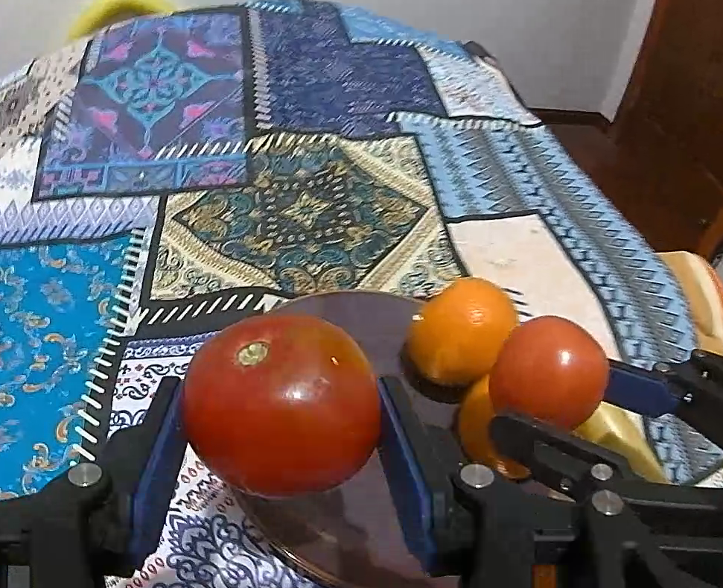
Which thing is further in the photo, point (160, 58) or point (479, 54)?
point (479, 54)

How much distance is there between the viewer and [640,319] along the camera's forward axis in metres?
0.30

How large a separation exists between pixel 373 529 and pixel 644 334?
0.793 ft

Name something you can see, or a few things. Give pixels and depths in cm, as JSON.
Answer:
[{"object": "dark purple plate", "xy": [380, 327], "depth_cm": 28.2}]

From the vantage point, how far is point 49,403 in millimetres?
207

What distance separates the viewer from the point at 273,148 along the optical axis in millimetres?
388

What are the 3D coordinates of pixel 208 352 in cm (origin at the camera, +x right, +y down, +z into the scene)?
(-3.7, 1.4, 10.6)

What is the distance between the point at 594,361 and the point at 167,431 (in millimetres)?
142

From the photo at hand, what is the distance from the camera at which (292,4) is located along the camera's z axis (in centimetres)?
54.1

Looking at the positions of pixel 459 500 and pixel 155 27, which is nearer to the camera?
pixel 459 500

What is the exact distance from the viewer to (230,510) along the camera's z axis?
0.20m

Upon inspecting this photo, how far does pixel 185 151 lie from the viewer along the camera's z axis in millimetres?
378

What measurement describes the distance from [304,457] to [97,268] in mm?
284

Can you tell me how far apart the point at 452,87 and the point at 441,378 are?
1.229ft

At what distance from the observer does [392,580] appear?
17.2 cm

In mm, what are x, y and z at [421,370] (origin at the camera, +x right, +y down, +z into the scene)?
(35, 44, 263)

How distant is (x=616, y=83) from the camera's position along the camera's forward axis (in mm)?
1834

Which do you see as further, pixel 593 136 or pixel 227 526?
pixel 593 136
